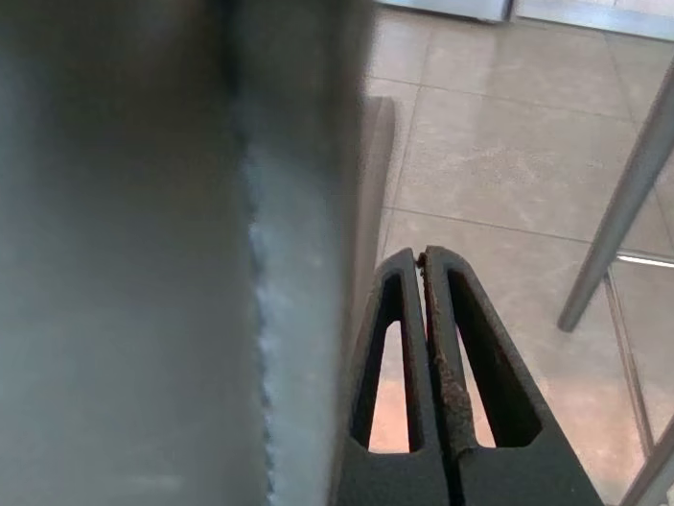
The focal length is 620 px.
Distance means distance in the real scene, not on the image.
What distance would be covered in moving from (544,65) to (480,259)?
1010 millimetres

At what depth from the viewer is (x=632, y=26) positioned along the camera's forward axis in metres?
2.18

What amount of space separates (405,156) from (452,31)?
32.41 inches

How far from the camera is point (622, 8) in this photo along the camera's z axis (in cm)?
212.9

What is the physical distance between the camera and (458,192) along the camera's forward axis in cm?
139.5

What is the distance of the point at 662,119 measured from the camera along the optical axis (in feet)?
2.67

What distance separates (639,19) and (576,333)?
61.55 inches

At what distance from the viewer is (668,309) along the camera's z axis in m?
1.15

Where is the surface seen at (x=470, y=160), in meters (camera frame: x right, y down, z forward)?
(0.327, -0.222, 1.498)

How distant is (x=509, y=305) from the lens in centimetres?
113.6

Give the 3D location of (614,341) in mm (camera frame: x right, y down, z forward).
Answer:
(502, 159, 1079)

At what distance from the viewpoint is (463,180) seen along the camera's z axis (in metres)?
1.44

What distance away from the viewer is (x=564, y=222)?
1339 millimetres

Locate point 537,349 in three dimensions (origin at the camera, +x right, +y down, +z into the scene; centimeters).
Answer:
(35.3, 16.8, 105.7)

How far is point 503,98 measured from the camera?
69.24 inches

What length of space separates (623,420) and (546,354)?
16.4 cm
